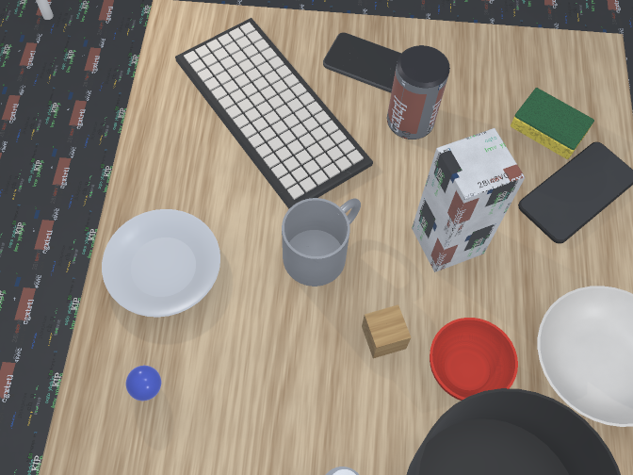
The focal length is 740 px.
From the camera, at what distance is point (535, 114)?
1009mm

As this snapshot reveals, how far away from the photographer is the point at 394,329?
856 mm

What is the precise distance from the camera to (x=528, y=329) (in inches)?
35.63

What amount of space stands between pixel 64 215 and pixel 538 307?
1223 millimetres

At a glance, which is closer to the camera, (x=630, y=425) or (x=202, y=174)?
(x=630, y=425)

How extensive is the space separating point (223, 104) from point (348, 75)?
0.607ft

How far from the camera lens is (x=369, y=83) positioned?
3.466 feet

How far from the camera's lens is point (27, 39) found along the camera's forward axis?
1.996 meters

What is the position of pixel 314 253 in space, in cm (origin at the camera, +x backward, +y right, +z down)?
(-93.8, -0.3, 2.1)

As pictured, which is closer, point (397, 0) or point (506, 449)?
point (506, 449)

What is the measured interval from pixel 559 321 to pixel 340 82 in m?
0.444

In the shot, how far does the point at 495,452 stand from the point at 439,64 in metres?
0.466

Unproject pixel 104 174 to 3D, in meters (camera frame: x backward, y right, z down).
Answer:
(-1.814, -0.522, -0.154)

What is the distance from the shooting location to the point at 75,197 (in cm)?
178.4

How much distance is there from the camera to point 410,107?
0.956 meters

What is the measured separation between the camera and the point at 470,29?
1.111 m
